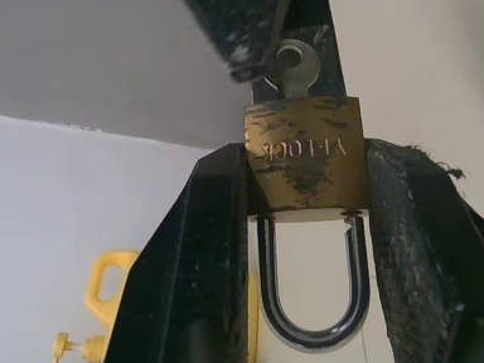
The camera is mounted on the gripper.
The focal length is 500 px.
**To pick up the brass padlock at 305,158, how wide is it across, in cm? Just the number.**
2.2

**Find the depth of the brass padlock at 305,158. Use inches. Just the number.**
3.6

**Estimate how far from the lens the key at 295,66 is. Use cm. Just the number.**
11.4

